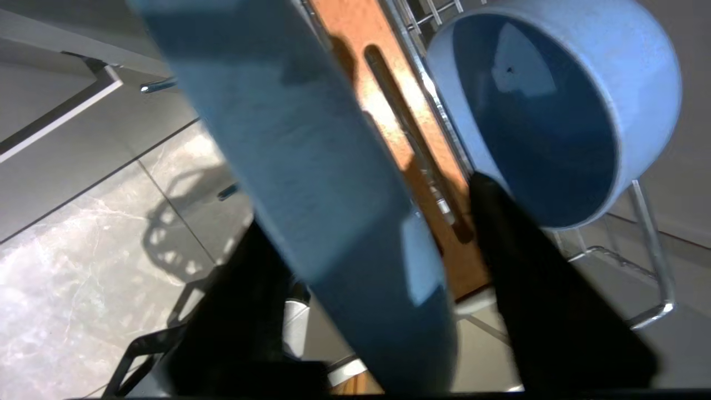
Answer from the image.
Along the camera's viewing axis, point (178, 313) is 0.83 metres out.
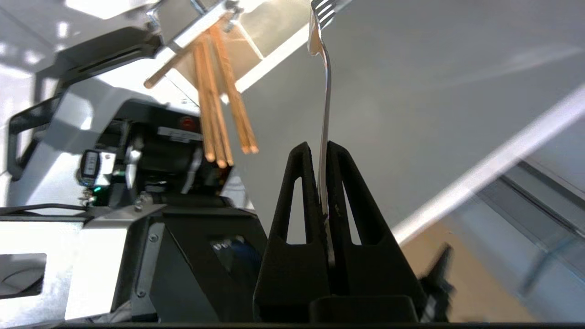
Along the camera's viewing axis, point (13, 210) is 0.35 metres out.
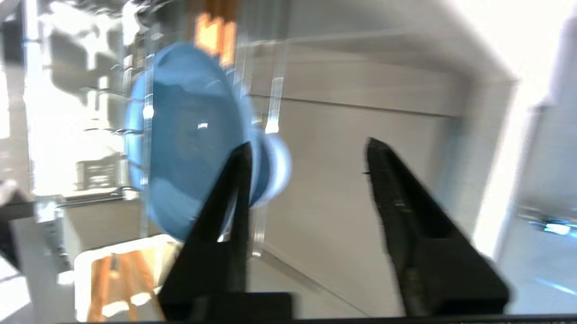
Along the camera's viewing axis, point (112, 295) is 0.33 metres out.
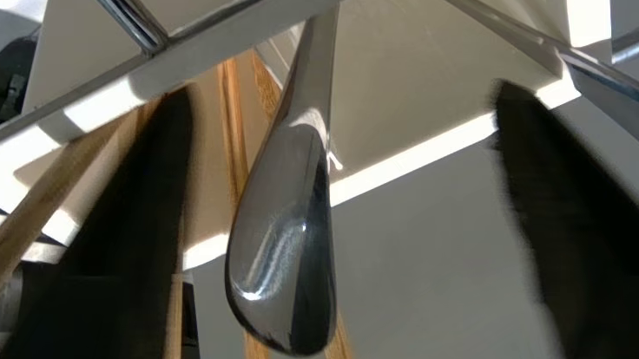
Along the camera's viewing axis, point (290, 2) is 0.12 metres out.
